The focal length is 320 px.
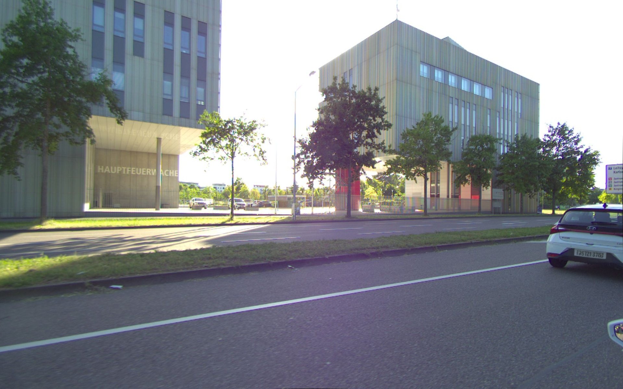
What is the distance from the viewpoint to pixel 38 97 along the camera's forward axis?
56.4ft

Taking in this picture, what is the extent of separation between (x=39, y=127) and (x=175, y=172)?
82.6 ft

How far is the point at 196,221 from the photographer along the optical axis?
19228mm

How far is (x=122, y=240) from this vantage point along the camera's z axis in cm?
1032

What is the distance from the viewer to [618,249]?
5543 mm

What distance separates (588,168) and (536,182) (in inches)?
568

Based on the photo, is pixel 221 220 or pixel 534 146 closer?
pixel 221 220

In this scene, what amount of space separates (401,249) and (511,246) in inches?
158

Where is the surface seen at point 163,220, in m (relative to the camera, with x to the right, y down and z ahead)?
(-8.81, 1.34, 18.75)

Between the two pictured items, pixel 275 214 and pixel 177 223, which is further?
pixel 275 214

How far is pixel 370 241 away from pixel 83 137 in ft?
61.7

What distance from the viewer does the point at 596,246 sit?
573cm

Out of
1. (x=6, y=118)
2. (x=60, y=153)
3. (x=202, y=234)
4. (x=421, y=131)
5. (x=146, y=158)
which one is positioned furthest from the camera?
(x=146, y=158)

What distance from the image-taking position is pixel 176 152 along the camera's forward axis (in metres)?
43.0

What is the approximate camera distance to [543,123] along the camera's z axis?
48.8m

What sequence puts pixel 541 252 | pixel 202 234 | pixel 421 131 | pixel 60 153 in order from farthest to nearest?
1. pixel 421 131
2. pixel 60 153
3. pixel 202 234
4. pixel 541 252

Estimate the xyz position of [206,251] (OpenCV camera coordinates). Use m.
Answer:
(-2.25, 1.09, 6.68)

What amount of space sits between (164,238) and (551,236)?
36.0 feet

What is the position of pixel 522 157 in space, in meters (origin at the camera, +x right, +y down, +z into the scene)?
(27.74, -5.02, 42.39)

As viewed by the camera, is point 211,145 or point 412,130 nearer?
point 211,145

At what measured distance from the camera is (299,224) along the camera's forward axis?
732 inches

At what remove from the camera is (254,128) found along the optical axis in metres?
22.2

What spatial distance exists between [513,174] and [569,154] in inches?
583
